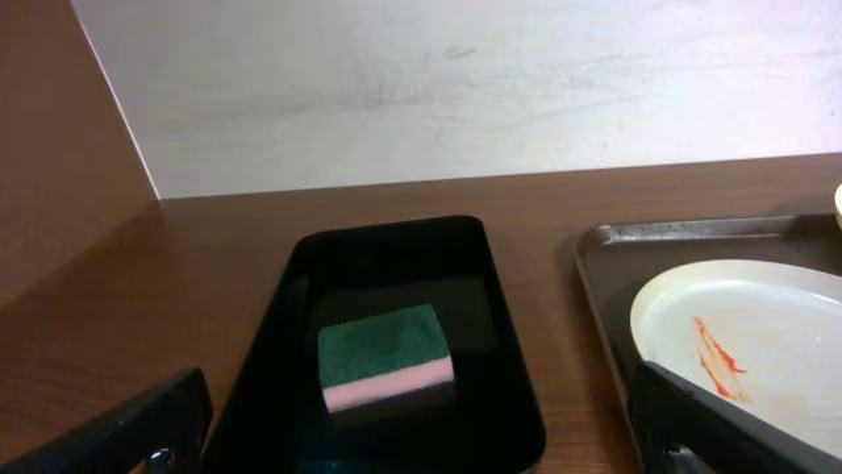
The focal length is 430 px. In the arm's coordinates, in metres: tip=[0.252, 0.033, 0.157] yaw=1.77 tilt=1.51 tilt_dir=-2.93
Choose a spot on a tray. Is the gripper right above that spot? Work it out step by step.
Tray: pixel (605, 282)
Going straight down, the gripper lands: below the image
Gap right in the image ~ 0.144 m
Gap up in the image ~ 0.242 m
Image right, in the arm's axes = (cos(yaw), sin(yaw)) = (cos(1.77), sin(1.77)) = (-0.198, 0.980)
Image up, in the arm's axes = (-sin(yaw), cos(yaw)) = (-0.980, -0.198)
Move = gap right * image right + gap up * image up = 0.144 * (-0.198, 0.980) + 0.242 * (-0.980, -0.198) = (-0.266, 0.093) m
New position = tip + move = (0.252, 0.033) + (-0.266, 0.093) = (-0.014, 0.126) m
Length of the move = sqrt((-0.266)**2 + 0.093**2) = 0.282 m
Lined up (within 0.02 m)? 0.282 >= 0.02, so no
